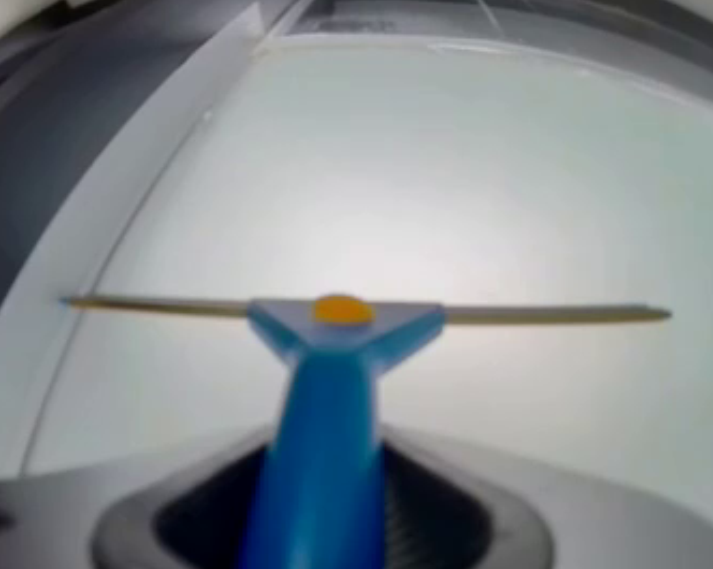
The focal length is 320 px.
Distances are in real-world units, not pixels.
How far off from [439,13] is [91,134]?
2.594 feet

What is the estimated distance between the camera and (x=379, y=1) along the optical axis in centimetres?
64.1

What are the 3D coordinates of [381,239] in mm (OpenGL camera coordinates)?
(15, 28, -197)

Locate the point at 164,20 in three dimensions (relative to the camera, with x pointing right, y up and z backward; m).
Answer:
(-0.155, 0.220, -0.192)

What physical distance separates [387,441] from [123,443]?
0.145 m

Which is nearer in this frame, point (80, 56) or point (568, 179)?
point (80, 56)

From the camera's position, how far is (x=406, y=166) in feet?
0.753

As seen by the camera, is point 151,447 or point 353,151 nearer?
point 151,447

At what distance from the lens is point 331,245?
7.70 inches

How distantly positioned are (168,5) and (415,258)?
0.956 feet

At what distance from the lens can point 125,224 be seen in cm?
20.2

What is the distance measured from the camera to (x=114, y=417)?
142 mm

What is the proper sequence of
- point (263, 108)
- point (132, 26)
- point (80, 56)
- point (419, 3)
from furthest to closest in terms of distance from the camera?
1. point (419, 3)
2. point (263, 108)
3. point (132, 26)
4. point (80, 56)

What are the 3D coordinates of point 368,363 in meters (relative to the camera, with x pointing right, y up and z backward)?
(0.004, -0.025, -0.102)

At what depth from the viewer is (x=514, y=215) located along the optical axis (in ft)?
0.673

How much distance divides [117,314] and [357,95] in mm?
279

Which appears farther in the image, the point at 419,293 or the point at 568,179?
the point at 568,179

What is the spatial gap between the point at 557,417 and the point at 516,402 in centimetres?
2.3

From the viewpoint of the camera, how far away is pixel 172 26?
0.203 m

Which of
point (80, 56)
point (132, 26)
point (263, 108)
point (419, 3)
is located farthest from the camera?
point (419, 3)

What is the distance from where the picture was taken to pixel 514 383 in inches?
5.99

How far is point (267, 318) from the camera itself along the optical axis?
12.3cm

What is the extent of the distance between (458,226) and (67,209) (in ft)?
0.810
